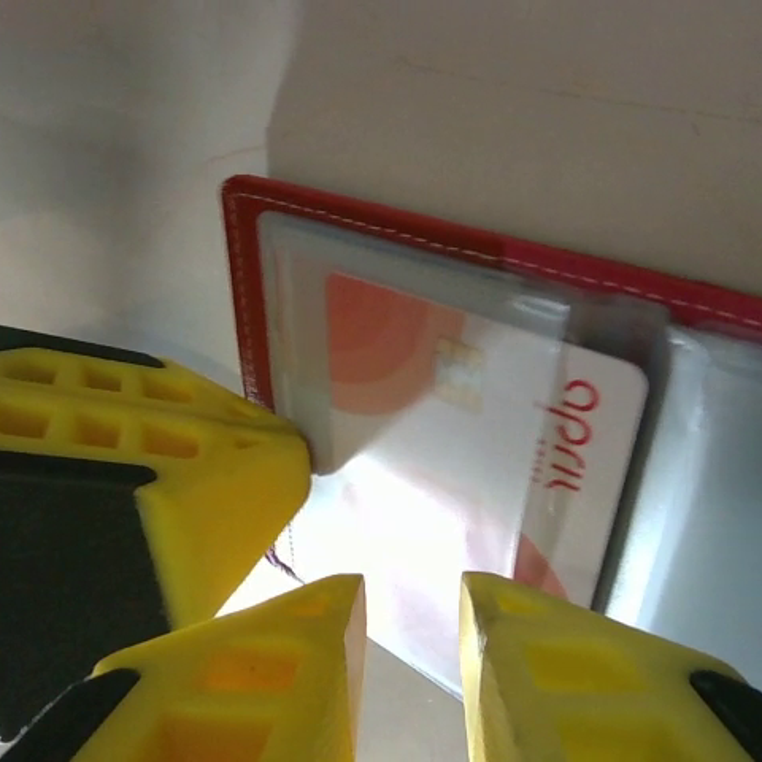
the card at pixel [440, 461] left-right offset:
Right 0.2 inches.
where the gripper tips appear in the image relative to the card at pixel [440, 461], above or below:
Below.
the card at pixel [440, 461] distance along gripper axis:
0.9 inches.
